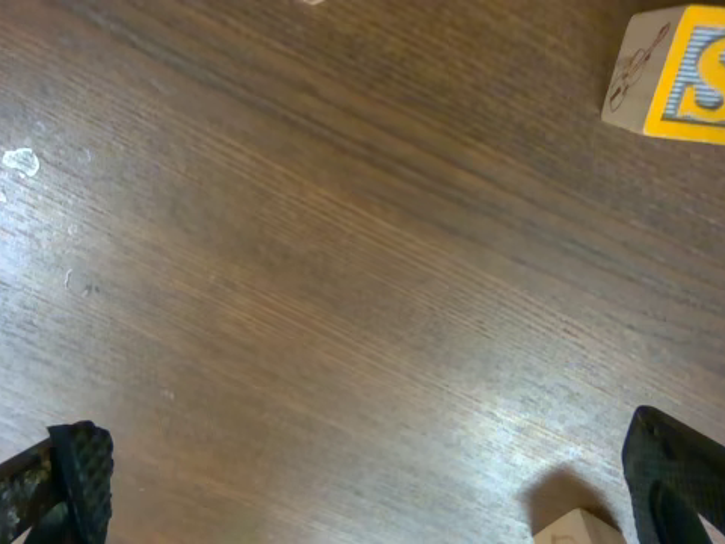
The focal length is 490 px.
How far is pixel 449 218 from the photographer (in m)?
0.173

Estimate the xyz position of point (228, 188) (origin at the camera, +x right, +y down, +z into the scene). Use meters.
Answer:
(-0.048, -0.030, 0.176)

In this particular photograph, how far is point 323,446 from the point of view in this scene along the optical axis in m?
0.223

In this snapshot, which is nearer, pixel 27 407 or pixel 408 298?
pixel 408 298

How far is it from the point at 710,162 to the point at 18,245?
254 millimetres

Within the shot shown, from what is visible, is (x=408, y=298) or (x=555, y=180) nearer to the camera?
(x=555, y=180)

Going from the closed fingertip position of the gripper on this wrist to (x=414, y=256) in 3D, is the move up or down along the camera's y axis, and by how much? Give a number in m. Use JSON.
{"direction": "up", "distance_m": 0.040}

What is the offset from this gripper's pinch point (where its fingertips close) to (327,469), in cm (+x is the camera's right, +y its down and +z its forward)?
(-1.4, 5.8, 13.3)

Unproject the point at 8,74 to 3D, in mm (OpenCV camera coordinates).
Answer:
(-123, -68, 166)

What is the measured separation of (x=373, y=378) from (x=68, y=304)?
0.132m

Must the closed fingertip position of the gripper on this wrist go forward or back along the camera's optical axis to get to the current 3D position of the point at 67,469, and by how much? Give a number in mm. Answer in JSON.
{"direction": "back", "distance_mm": 19}

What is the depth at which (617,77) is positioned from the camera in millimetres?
146

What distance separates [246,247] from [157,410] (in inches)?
3.80

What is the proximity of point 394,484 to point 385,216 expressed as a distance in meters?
0.130

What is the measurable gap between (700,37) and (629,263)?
79 millimetres

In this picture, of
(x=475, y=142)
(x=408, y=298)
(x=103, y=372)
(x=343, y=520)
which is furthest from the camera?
(x=343, y=520)

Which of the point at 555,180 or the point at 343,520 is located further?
the point at 343,520

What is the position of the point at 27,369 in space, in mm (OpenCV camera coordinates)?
(-154, 45, 220)

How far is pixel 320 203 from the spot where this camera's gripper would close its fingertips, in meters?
0.100

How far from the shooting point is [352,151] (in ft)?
0.546

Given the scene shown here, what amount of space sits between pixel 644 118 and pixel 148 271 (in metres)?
0.176

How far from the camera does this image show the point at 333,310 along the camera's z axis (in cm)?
19.3

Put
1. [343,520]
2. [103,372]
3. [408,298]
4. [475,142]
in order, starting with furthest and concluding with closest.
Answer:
[343,520] → [103,372] → [408,298] → [475,142]

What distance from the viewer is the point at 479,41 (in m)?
0.150

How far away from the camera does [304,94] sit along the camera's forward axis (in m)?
0.160

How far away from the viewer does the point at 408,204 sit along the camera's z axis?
0.173 meters

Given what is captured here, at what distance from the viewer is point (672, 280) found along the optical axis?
0.175 metres
